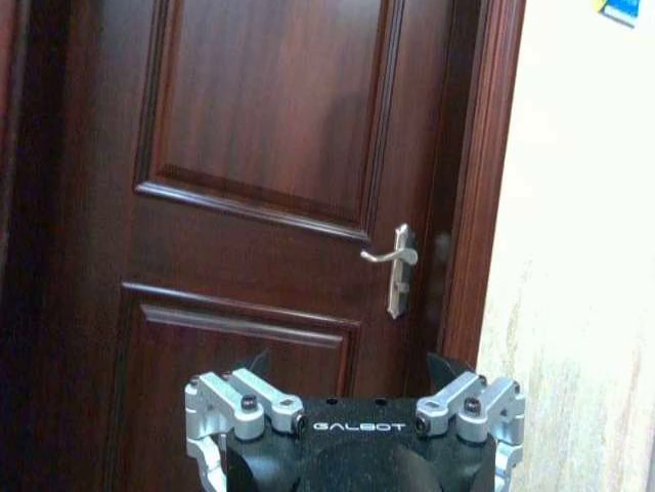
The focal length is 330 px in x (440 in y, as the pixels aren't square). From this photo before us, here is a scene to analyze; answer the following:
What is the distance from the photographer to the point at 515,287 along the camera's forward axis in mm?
649

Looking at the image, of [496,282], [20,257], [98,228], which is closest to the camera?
[20,257]

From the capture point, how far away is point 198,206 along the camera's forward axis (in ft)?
2.01

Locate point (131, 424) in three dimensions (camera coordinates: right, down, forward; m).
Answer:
(-0.370, 0.242, 0.614)

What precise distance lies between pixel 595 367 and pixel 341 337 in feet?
1.75

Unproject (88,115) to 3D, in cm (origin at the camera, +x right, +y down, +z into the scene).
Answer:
(-40.7, -17.0, 55.7)

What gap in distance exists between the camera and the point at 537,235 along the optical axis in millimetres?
652

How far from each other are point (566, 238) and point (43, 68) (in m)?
0.93

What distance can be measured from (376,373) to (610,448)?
516 mm

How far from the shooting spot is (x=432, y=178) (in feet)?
2.27

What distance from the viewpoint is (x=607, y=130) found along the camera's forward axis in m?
0.67

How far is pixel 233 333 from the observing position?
64.6 centimetres

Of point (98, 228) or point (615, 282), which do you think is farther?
point (615, 282)

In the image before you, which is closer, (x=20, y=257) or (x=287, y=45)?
(x=20, y=257)

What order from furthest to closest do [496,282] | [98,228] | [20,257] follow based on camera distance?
1. [496,282]
2. [98,228]
3. [20,257]

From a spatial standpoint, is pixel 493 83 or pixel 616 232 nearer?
pixel 493 83

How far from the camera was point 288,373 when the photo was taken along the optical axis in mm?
673

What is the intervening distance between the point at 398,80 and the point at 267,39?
0.862ft

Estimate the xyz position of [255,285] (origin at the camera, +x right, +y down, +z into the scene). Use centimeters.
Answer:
(-14.7, 5.1, 64.6)

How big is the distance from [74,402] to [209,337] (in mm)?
240

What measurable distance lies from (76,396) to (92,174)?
0.29 meters

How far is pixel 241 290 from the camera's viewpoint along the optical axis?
64.1cm

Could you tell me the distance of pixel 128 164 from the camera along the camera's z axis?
578 mm
